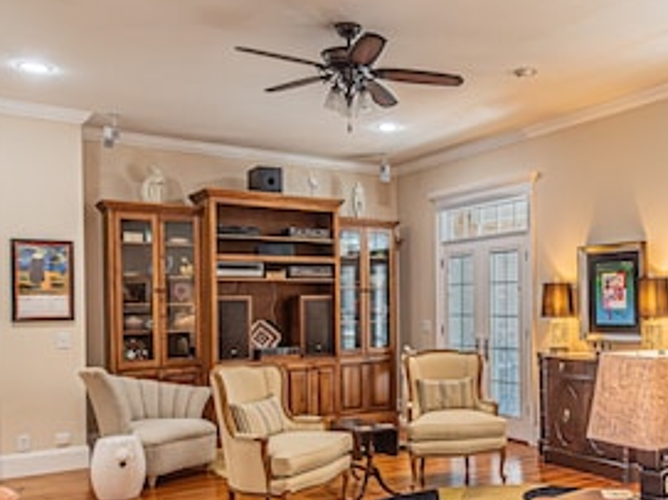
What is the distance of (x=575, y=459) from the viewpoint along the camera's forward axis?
5146 millimetres

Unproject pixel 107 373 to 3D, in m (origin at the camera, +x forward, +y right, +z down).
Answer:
(6.21, -1.74, 1.03)

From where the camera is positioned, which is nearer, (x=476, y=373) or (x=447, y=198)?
(x=476, y=373)

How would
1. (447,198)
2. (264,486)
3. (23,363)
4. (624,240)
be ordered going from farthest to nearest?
(447,198) > (23,363) > (624,240) > (264,486)

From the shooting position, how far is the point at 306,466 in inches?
172

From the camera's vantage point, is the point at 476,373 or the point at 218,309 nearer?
the point at 476,373

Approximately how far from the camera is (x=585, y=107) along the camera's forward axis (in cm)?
560

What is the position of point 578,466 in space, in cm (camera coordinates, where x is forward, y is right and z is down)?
(514, 191, 171)

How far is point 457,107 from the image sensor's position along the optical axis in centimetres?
580

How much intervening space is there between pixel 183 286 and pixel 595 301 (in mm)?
3771

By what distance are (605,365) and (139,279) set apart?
5.52 meters

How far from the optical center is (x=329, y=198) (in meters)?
7.70

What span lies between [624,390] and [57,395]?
5458 mm

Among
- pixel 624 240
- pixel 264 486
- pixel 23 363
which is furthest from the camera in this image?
pixel 23 363

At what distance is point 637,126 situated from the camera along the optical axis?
517cm

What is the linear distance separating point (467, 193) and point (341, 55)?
332 cm

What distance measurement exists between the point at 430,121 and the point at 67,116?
291cm

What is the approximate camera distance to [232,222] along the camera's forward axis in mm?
7404

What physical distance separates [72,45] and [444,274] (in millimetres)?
4063

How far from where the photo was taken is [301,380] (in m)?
7.08

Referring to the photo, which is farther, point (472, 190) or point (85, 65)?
point (472, 190)

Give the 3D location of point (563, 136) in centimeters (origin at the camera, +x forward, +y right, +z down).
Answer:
(591, 200, -98)

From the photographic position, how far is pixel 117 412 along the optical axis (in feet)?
18.9
